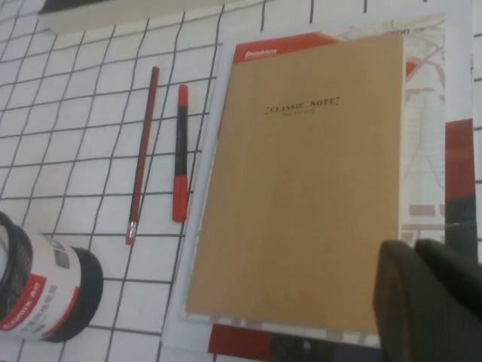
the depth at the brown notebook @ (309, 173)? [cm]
31.7 cm.
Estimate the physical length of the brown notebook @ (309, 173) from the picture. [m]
0.211 m.
